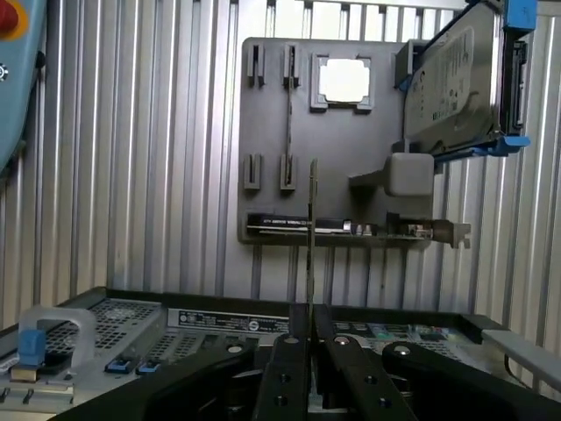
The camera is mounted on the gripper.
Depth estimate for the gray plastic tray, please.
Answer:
36.0 cm.
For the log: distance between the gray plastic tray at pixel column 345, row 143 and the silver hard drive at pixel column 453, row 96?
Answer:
11.9 cm.
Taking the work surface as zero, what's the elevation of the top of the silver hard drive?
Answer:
15.3 cm.
